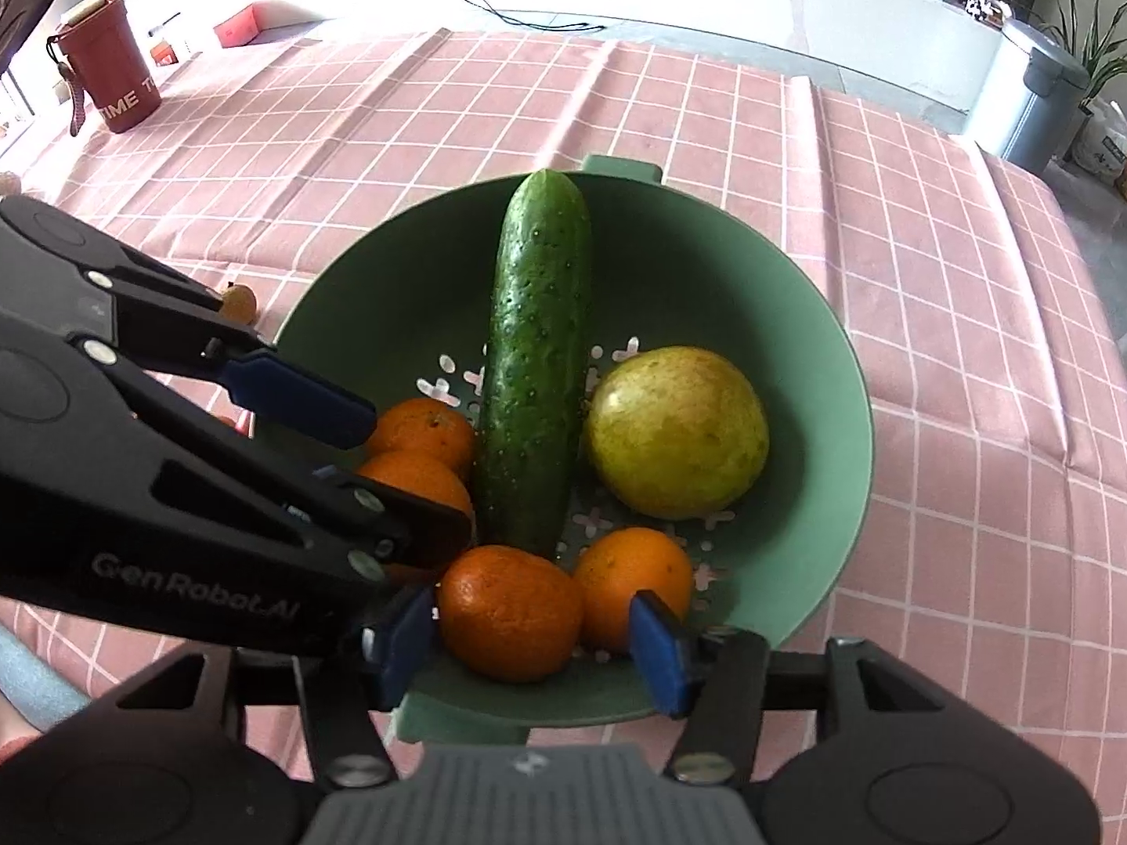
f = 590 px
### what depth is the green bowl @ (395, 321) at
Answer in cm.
Roughly 22.8 cm from the viewpoint.

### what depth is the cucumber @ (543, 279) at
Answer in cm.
Roughly 19.6 cm from the viewpoint.

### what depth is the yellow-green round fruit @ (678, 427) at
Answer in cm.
Roughly 18.3 cm from the viewpoint.

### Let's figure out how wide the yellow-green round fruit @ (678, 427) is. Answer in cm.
The yellow-green round fruit @ (678, 427): about 6.1 cm.

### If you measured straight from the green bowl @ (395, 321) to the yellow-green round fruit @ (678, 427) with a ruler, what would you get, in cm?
Around 12.0 cm.

